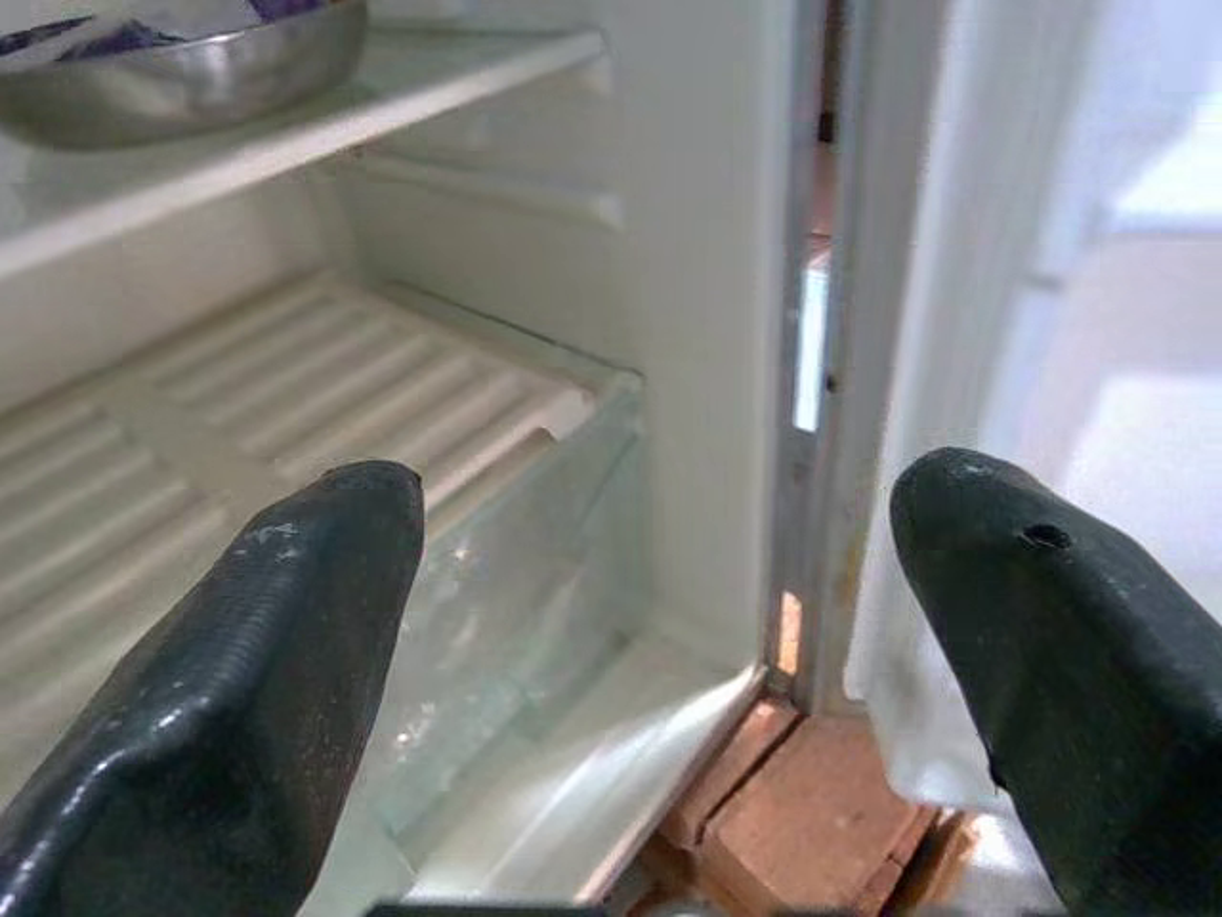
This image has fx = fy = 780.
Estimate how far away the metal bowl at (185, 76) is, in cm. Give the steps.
Real size: about 3.0 cm
Endpoints: (179, 45), (198, 131)
Size in pixels = sqrt((198 - 179)^2 + (131 - 45)^2) = 88 px
Distance = focal length * real size / size in pixels = 780 * 3.0 / 88 = 26.6 cm
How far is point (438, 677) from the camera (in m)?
0.40
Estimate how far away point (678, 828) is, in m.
0.55
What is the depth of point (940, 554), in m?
0.09
